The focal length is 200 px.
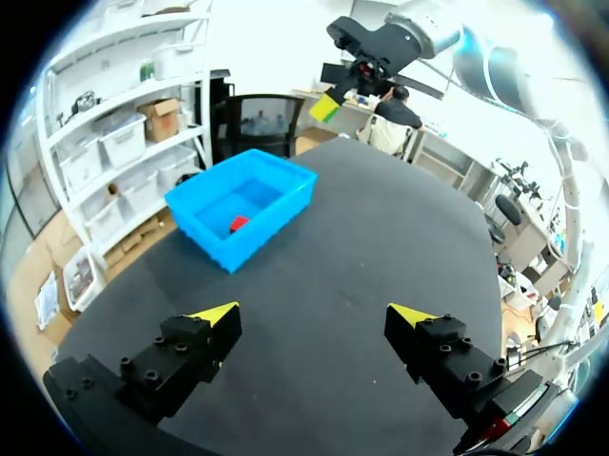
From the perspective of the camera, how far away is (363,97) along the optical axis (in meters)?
2.06

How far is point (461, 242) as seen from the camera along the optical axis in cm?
42.6

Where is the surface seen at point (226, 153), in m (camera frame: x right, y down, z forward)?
(-0.537, -0.495, 1.103)

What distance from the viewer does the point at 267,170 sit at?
40.8 centimetres

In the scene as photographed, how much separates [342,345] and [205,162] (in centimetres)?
158.8

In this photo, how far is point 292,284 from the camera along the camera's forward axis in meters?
0.28

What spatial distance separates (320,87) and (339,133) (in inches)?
34.15

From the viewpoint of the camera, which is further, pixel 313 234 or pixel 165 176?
pixel 165 176

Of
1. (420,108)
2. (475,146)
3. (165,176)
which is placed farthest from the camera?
(420,108)

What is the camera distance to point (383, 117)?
168.1 cm

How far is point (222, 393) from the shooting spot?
6.06 inches

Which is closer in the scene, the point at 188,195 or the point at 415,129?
the point at 188,195

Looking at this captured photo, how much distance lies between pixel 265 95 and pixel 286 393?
3.723 ft

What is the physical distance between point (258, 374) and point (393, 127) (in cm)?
205.8

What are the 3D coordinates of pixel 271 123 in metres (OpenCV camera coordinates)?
(-0.243, -0.644, 1.037)

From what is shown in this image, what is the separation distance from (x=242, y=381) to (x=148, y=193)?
1373 millimetres

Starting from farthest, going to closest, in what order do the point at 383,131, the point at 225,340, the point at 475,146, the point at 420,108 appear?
1. the point at 420,108
2. the point at 475,146
3. the point at 383,131
4. the point at 225,340

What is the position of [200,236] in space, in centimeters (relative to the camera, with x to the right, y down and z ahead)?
(-15.9, 0.5, 25.1)

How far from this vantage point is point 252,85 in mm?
1761

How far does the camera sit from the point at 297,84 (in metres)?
2.32

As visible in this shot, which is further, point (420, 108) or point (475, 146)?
point (420, 108)

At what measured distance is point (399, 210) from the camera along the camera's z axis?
0.46m

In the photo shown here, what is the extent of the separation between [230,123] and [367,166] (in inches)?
32.97
